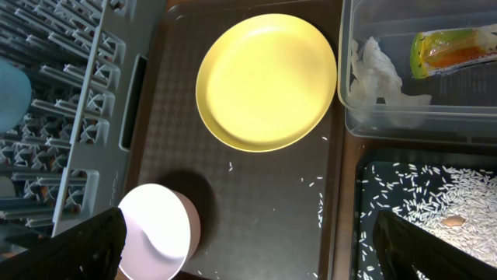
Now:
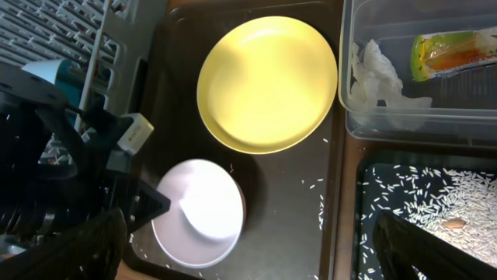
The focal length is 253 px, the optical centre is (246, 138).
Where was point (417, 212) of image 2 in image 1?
[416, 210]
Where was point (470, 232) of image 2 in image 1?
[469, 229]
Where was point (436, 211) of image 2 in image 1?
[436, 208]
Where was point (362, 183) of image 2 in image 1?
[361, 181]
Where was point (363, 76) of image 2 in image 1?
[362, 74]
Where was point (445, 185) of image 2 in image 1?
[444, 183]
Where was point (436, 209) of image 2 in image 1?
[435, 207]
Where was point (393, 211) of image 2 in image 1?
[392, 209]
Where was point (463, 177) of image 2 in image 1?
[463, 175]
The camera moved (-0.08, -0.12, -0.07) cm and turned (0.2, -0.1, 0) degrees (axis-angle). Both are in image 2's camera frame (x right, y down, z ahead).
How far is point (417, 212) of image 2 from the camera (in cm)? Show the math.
Match in image 1: (416, 210)
Lens distortion: small
Corrected for the turn = (416, 210) rotated by (-0.2, 0.1, 0) degrees = (417, 211)
Parallax in y = 211 - 212 = -1 px, too small to triangulate
Depth by eye ~ 25.6 cm
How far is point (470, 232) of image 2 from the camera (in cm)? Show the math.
Match in image 1: (469, 229)
Lens distortion: small
Corrected for the turn = (469, 229) rotated by (-0.2, 0.1, 0) degrees = (470, 230)
Parallax in y = 230 - 232 = -2 px, too small to triangulate
Depth by eye ~ 23.9 cm
